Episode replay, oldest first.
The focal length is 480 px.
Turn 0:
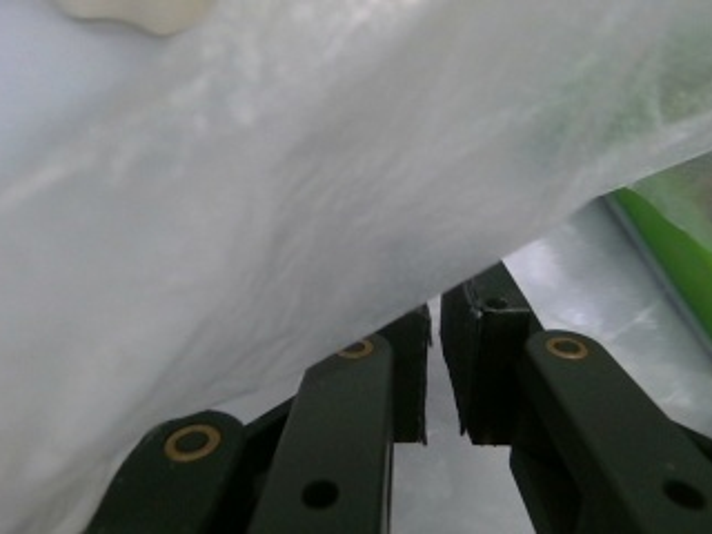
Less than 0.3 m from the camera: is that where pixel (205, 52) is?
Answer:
yep
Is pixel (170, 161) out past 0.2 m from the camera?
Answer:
nope
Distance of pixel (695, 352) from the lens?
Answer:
0.115 m
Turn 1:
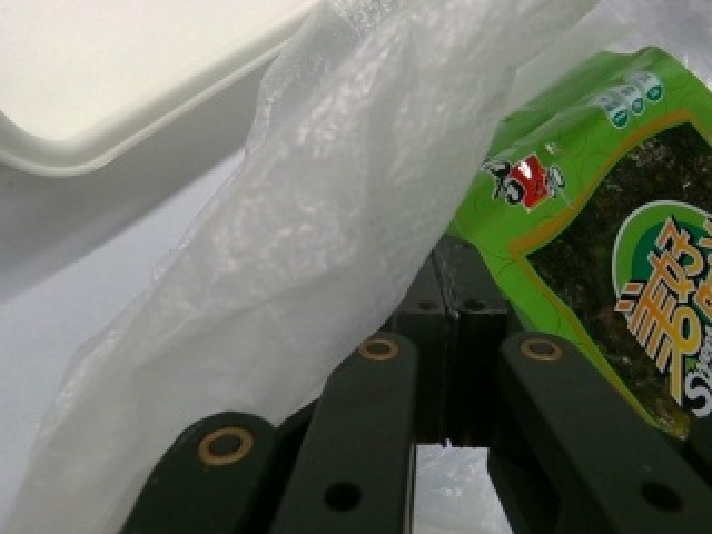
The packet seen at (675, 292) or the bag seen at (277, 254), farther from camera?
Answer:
the packet
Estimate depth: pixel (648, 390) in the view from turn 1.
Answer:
0.111 m
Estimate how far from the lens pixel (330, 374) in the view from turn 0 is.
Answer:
0.068 m
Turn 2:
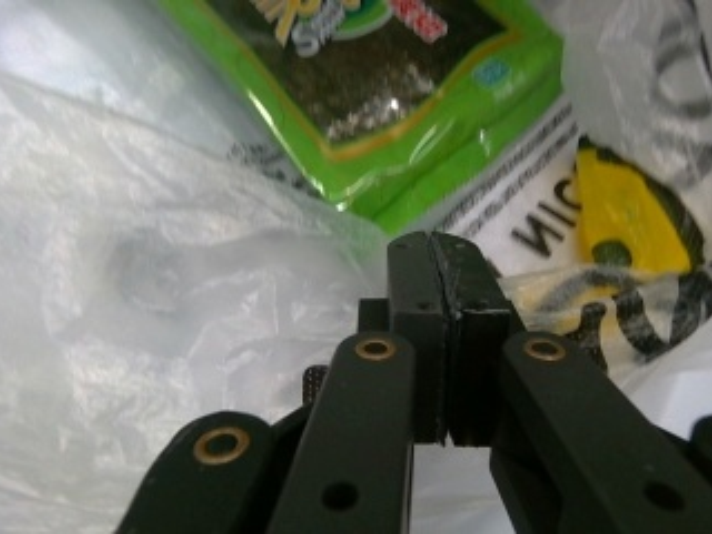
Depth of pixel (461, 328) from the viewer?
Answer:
0.080 m
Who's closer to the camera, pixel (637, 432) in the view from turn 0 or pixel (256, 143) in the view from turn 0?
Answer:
pixel (637, 432) in the view from turn 0
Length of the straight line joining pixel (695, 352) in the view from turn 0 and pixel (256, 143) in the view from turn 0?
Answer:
0.124 m
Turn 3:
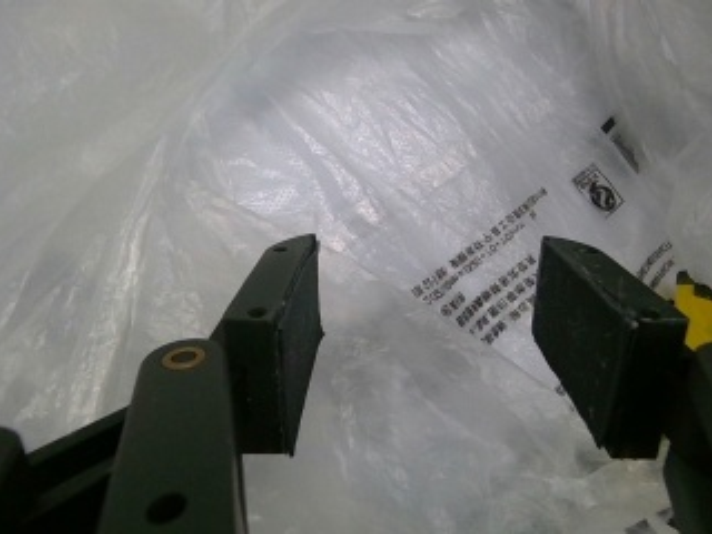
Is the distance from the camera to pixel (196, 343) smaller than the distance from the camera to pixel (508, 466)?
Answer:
yep
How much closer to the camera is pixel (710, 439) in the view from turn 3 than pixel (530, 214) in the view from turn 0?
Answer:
0.055 m
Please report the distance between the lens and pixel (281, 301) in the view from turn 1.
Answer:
0.099 m
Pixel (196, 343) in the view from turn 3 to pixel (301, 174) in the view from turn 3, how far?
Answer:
0.091 m
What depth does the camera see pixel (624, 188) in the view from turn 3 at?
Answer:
0.209 m
